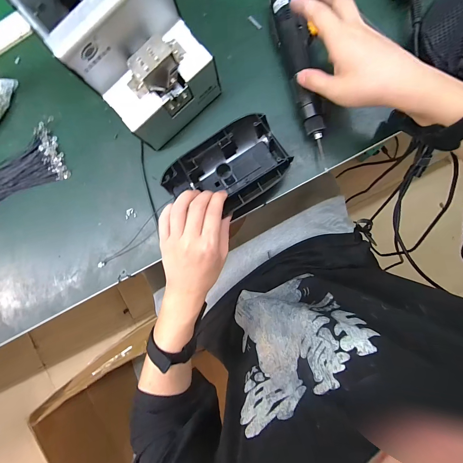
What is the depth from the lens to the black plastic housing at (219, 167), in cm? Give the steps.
Opposite edges: (162, 187), (266, 117)
Physical size across the line of sight ≈ 16.5 cm
Size in the image = √((266 - 162)² + (187 - 117)²) = 125 px
Focal length ≈ 250 px
Distance = focal length · physical size / size in the image = 250 · 16.5 / 125 = 33.0 cm
